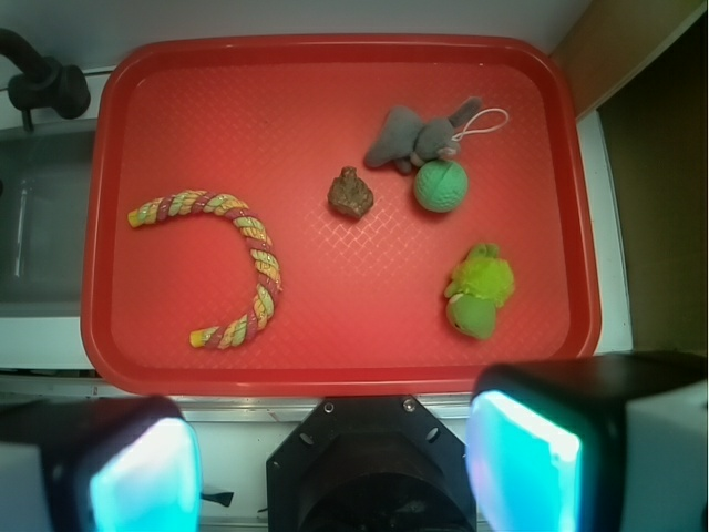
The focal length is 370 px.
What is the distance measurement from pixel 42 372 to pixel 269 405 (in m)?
0.193

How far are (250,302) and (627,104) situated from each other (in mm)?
347

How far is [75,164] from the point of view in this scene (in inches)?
11.86

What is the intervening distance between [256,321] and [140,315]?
97mm

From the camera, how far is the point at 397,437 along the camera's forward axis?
0.249 metres

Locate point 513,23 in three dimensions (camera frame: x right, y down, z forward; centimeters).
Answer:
(14.5, -20.3, 28.2)

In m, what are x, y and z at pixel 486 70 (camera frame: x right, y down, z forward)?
(0.131, -0.175, 0.308)

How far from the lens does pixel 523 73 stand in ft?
1.010

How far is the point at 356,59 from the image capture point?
12.02 inches

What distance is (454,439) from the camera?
0.254 metres

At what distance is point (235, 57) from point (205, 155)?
9.0cm

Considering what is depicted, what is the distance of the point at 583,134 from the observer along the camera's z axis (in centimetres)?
30.7

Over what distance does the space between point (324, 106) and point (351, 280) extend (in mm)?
148

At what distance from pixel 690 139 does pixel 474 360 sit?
219 mm

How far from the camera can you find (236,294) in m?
0.284

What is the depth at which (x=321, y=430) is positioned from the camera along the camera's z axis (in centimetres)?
25.9

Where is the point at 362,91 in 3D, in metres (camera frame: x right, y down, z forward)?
(0.022, -0.152, 0.306)

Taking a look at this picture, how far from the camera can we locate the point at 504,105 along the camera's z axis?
0.306 metres
